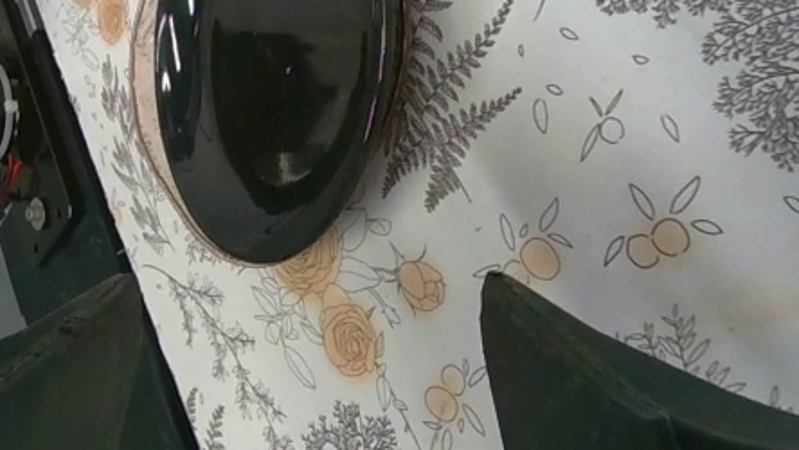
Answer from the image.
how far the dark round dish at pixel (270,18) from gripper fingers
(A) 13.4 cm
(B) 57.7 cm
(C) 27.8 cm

A

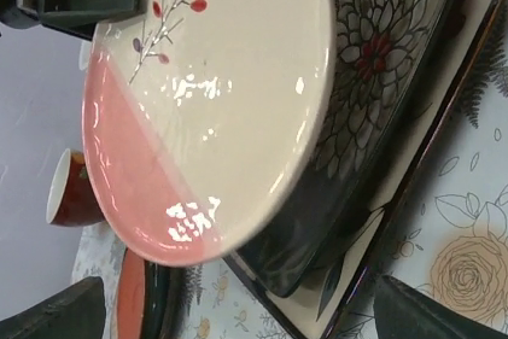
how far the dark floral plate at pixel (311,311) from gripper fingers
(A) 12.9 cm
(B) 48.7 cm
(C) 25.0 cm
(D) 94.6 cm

A

